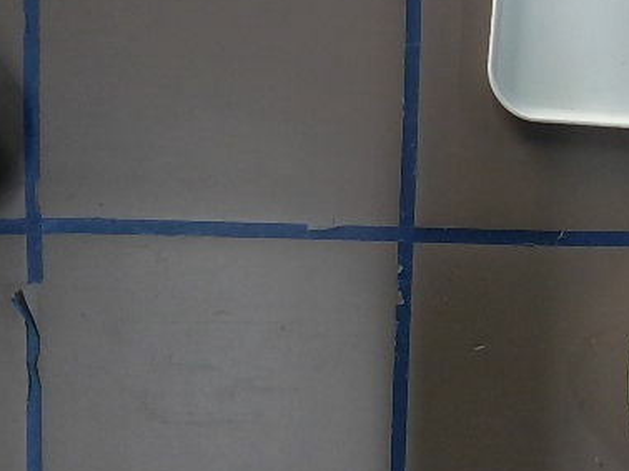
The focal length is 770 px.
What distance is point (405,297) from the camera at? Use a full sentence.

The distance between the lens and point (405,297) is 19.7in.

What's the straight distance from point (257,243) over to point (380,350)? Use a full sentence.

Going straight from point (257,243) to point (380,350) covers 4.2in.

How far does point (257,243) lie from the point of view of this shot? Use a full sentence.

Measured from the camera, point (257,243) is 19.9in away.

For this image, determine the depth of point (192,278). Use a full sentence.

Point (192,278) sits 20.1in from the camera.

